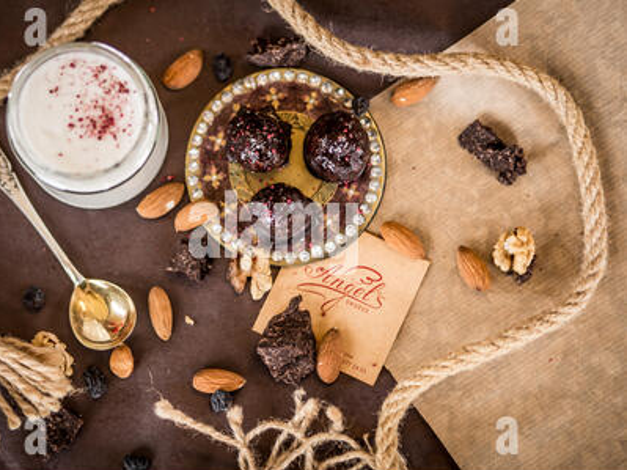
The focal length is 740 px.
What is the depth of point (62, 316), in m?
0.342
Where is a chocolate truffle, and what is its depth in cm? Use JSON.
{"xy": [280, 214], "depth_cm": 31.9}
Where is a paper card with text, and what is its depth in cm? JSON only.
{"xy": [352, 301], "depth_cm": 33.6}
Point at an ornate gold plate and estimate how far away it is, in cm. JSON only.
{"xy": [300, 115], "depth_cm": 33.8}
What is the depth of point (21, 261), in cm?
34.4
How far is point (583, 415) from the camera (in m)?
0.329
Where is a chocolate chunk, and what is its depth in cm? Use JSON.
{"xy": [289, 345], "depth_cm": 32.3}
